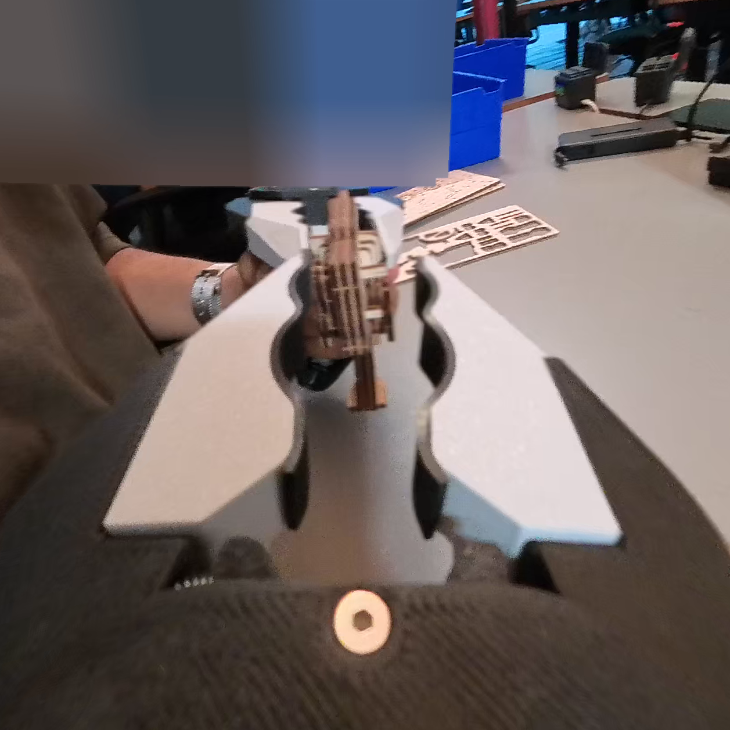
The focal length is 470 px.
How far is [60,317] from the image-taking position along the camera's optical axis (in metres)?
0.264

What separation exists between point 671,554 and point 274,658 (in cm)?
5.0

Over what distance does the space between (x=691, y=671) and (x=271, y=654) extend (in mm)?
44

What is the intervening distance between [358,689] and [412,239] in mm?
478

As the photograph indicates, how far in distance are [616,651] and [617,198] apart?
1.681ft

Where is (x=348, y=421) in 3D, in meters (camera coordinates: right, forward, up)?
(-0.010, 0.311, -0.033)

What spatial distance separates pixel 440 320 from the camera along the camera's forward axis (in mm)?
103

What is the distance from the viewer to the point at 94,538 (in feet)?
0.215

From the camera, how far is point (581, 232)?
425 millimetres

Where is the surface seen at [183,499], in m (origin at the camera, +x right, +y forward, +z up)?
(-0.026, 0.070, -0.018)

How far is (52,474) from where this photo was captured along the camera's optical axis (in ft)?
0.238

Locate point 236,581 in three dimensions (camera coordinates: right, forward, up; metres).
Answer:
(-0.015, 0.061, -0.025)

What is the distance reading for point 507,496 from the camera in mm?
70

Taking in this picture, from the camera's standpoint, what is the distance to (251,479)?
0.236 feet

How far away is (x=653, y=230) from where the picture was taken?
1.309ft

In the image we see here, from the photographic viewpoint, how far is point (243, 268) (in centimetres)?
25.1
